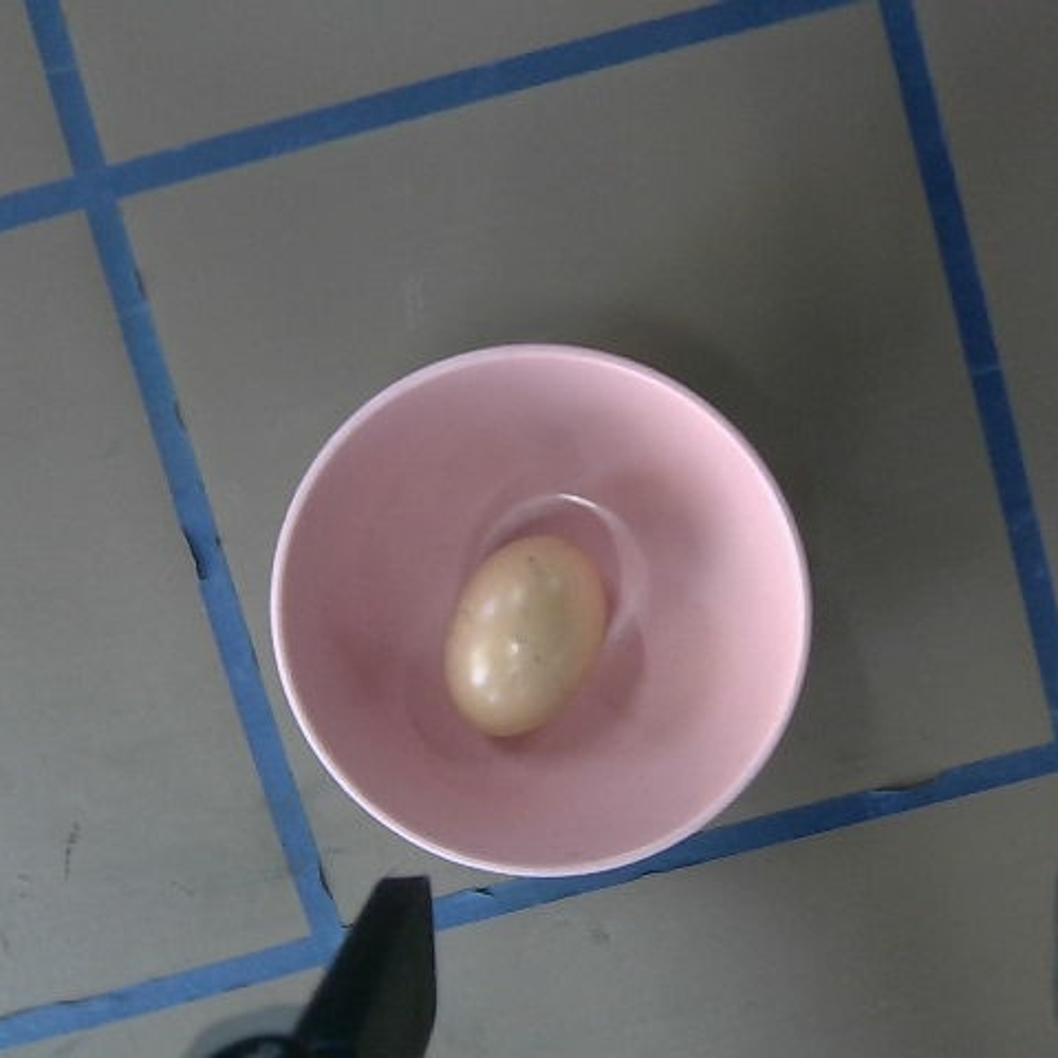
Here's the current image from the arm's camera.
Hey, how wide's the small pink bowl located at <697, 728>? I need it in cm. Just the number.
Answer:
13.4
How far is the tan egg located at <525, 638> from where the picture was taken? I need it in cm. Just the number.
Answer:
27.7
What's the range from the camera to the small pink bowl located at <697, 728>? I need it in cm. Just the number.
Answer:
28.4
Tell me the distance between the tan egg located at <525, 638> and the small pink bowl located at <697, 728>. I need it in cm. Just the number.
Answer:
5.4
